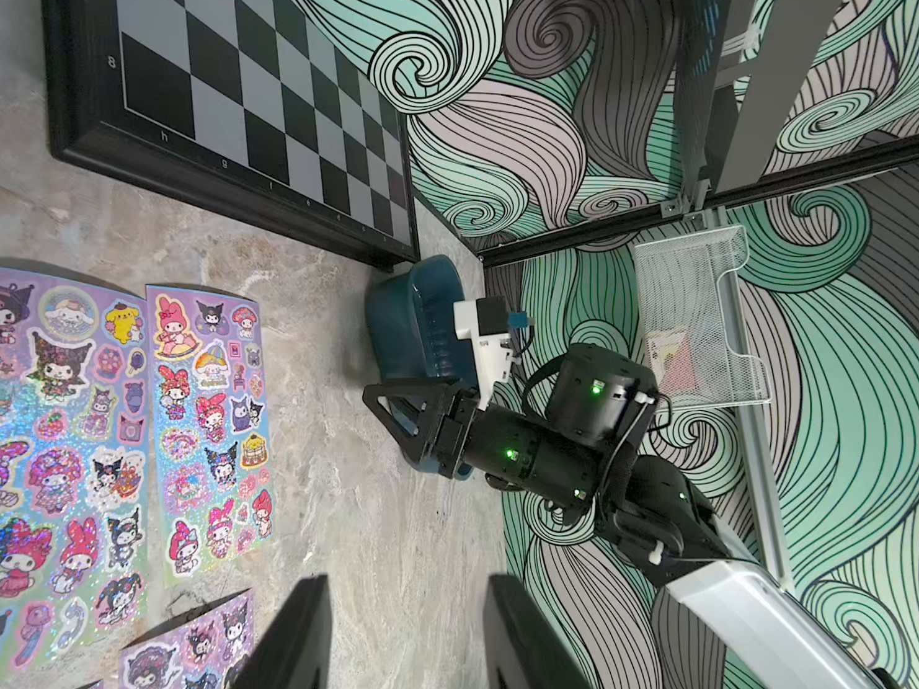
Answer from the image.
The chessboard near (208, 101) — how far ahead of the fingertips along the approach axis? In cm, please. 24.5 centimetres
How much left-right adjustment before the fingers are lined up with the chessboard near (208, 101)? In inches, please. left: 5.1 inches
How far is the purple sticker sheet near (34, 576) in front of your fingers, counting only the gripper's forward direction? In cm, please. 6.7 centimetres
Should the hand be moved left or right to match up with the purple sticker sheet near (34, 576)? left
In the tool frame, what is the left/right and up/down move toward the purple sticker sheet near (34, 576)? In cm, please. left: 17.4 centimetres, down: 8.5 centimetres
